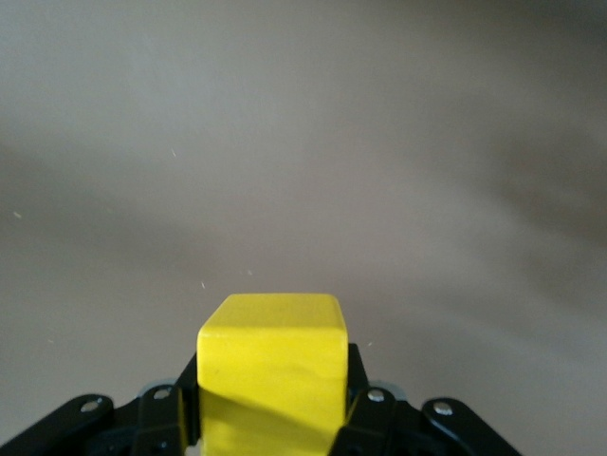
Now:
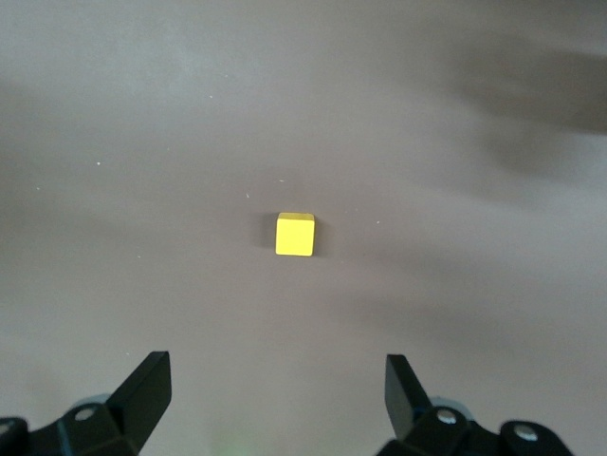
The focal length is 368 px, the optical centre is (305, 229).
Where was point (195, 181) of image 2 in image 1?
[138, 257]
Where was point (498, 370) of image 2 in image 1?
out of view
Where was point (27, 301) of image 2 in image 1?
out of view
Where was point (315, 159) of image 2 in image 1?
[297, 250]
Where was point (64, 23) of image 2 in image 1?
[0, 36]
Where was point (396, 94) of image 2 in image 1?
[414, 183]
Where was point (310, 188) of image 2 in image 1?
[286, 287]
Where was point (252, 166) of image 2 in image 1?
[214, 248]
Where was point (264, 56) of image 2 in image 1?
[248, 112]
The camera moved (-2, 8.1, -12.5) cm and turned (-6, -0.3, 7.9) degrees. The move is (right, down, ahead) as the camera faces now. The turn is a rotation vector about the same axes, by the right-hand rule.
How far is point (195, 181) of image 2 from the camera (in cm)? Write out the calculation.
In image 1: (138, 257)
Lens distortion: small
Without the rotation = (138, 257) rotated by (6, 0.3, -7.9) degrees = (144, 241)
Parallax in y = 241 − 181 = 60 px
Pixels from centre = 241 − 229 = 12 px
Depth = (focal length × move down − pixels from centre × move ahead) / parallax = (368 × 8.1 − 12 × (-12.5)) / 60 = (2980.8 − (-150)) / 60 = 3130.8 / 60 = 52.2 cm
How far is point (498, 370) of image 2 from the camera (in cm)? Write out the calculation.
In image 1: out of view, so can't triangulate
Depth ≈ 58.2 cm
